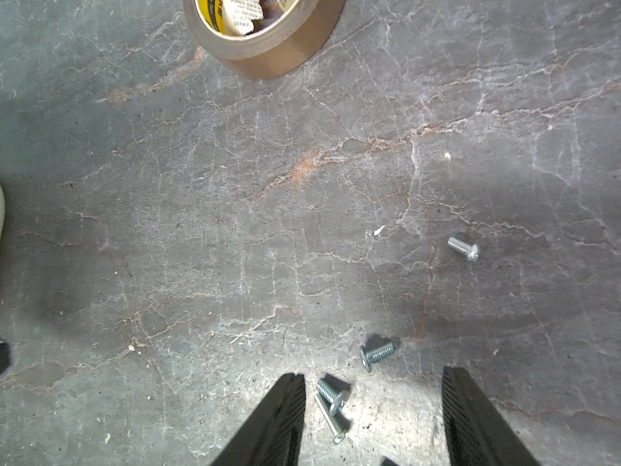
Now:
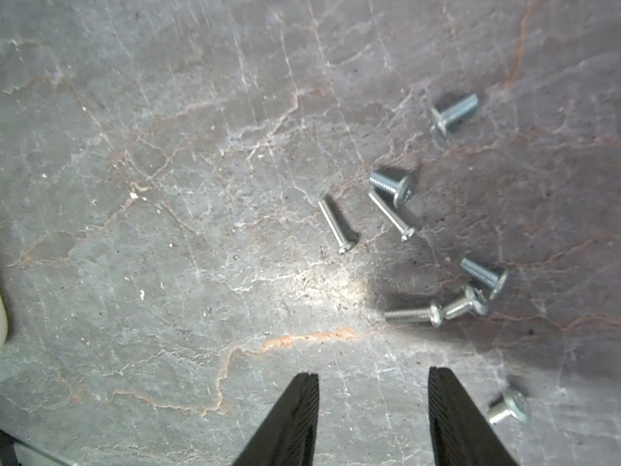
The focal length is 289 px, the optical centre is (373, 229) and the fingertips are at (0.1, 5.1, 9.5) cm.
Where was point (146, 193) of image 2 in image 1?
[142, 348]
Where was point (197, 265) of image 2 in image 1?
[166, 421]
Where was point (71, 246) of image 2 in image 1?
[59, 378]
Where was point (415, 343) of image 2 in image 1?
out of view
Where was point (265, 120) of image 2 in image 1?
[249, 318]
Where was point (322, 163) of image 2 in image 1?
[285, 360]
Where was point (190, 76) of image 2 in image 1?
[203, 274]
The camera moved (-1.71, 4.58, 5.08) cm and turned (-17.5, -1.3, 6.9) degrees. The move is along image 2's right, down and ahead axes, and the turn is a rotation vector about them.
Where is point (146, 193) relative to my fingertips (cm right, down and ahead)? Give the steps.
In image 1: (142, 348)
Lens distortion: small, but non-square pixels can throw off triangulation
Estimated depth ~ 15.0 cm
Right of the camera ~ -11.8 cm
Down from the camera ~ -1.7 cm
From the fingertips = (right, down, depth) - fingertips = (-11.8, -1.7, 15.0) - (0.1, 5.1, 9.5) = (-11.9, -6.8, 5.5) cm
Between the fingers? no
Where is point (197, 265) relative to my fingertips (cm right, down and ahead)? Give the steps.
In image 1: (166, 421)
Lens distortion: small, but non-square pixels can throw off triangulation
Estimated depth ~ 15.0 cm
Right of the camera = (x - centre x) * depth / focal length = (197 - 373) * 15.0 / 289 = -9.1 cm
Down from the camera = (y - centre y) * depth / focal length = (265 - 229) * 15.0 / 289 = 1.9 cm
From the fingertips = (right, down, depth) - fingertips = (-9.1, 1.9, 15.0) - (0.1, 5.1, 9.5) = (-9.2, -3.2, 5.5) cm
Between the fingers? no
